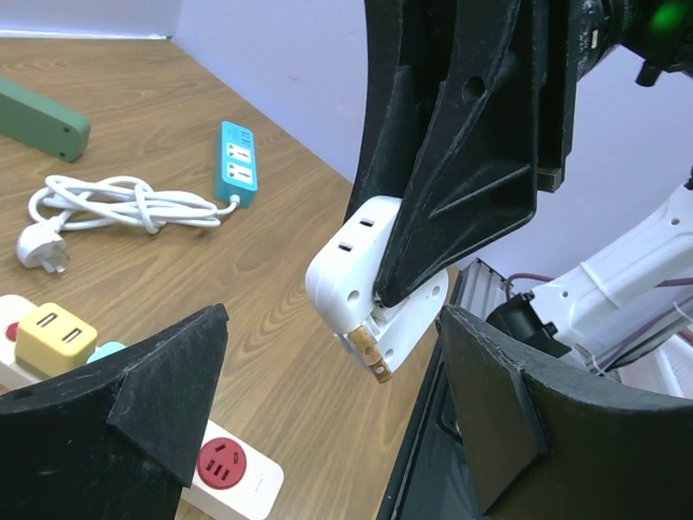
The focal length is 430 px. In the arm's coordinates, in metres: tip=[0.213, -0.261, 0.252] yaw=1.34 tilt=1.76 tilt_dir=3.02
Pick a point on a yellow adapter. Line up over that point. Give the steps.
Yellow adapter: at (56, 341)
Going straight down, the gripper lands at: (332, 312)
Error right in the picture ≈ -0.108 m
Error up in the picture ≈ 0.067 m (measured in the arm's xy plane; from this camera angle, the point appears below the landing spot)
Picture right, in the arm's axes = (cos(yaw), sin(yaw)) = (cos(1.34), sin(1.34)) = (0.229, 0.973)
Picture up, in the arm's axes = (-sin(yaw), cos(yaw)) = (-0.973, 0.229)
Move = error right * picture right + error up * picture up = -0.108 * (0.229, 0.973) + 0.067 * (-0.973, 0.229) = (-0.090, -0.090) m
Goal = tip + move = (0.213, -0.261) + (-0.090, -0.090) = (0.123, -0.351) m
Length of the move = sqrt((-0.090)^2 + (-0.090)^2) = 0.127 m
Lined up already (within 0.02 m)? 0.127 >= 0.02, so no
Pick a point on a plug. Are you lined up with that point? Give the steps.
Plug: at (39, 244)
Going straight down, the gripper lands at: (332, 312)
Error right in the picture ≈ -0.171 m
Error up in the picture ≈ 0.176 m
Picture right, in the arm's axes = (cos(yaw), sin(yaw)) = (cos(1.34), sin(1.34)) = (0.229, 0.973)
Picture up, in the arm's axes = (-sin(yaw), cos(yaw)) = (-0.973, 0.229)
Move = error right * picture right + error up * picture up = -0.171 * (0.229, 0.973) + 0.176 * (-0.973, 0.229) = (-0.210, -0.126) m
Goal = tip + move = (0.213, -0.261) + (-0.210, -0.126) = (0.003, -0.387) m
Length of the move = sqrt((-0.210)^2 + (-0.126)^2) = 0.245 m
Lined up (within 0.02 m)? 0.245 >= 0.02, so no
